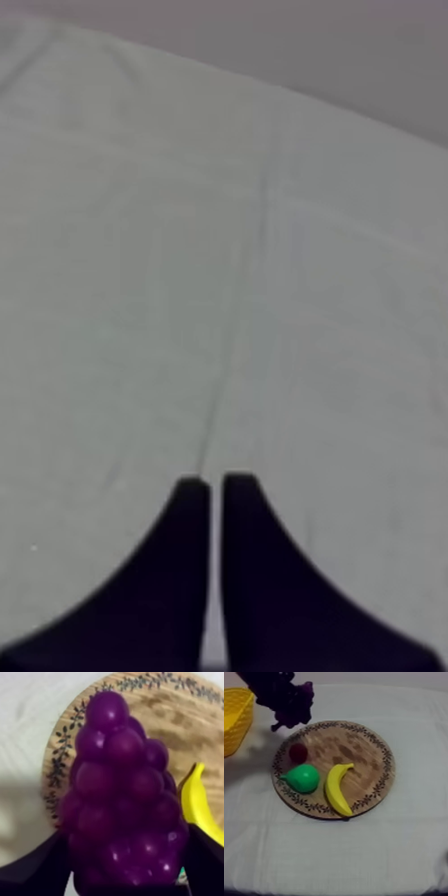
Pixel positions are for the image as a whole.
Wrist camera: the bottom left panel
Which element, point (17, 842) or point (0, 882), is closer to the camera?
point (0, 882)

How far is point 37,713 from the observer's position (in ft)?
0.984

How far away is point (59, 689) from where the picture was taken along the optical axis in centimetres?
30.1

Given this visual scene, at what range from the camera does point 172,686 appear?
29.7cm

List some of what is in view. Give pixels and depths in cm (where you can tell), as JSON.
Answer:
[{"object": "grapes", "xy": [121, 797]}, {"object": "board", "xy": [219, 737], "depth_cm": 30.4}, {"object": "banana", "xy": [202, 815], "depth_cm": 27.1}]

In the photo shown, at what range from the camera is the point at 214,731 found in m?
0.304

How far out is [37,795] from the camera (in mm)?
301

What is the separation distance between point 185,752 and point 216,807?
9.1 cm

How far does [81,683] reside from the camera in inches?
11.88

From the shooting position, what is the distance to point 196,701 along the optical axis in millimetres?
300

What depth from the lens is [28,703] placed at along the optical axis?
29.9cm

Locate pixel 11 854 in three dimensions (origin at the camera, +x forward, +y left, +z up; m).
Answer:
(0.301, 0.146, -0.102)

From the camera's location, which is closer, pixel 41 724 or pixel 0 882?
pixel 0 882

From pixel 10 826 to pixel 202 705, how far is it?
32.4cm

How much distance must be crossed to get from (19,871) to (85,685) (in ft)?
0.927

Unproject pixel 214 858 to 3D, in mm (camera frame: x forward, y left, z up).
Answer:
(85, -42, -31)
